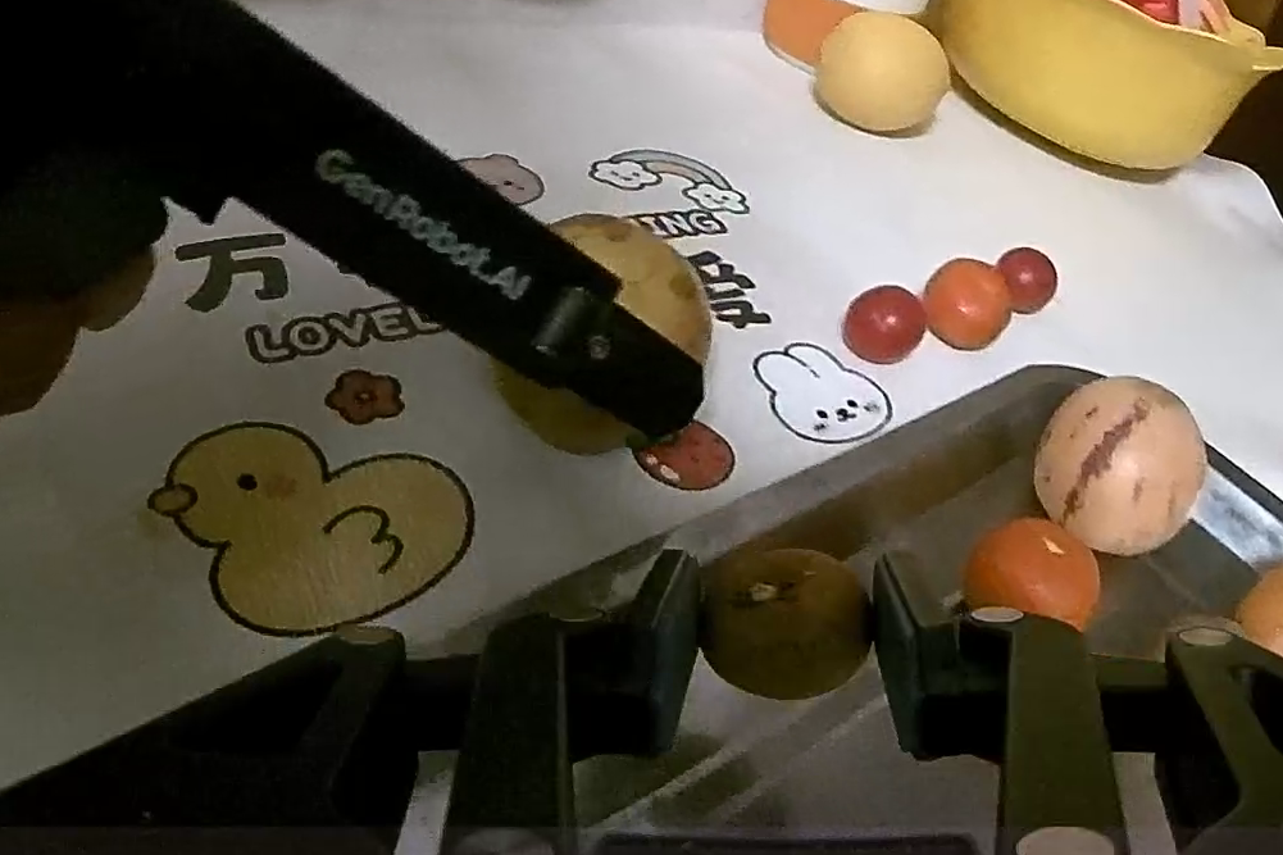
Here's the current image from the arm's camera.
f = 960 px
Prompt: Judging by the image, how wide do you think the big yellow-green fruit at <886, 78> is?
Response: 0.06 meters

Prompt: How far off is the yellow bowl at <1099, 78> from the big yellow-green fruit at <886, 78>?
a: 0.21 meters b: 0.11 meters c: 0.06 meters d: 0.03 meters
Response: b

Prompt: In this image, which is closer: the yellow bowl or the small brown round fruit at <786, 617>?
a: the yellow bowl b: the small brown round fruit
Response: b

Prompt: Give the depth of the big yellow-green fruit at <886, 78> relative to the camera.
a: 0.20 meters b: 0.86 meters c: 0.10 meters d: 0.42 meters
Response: d

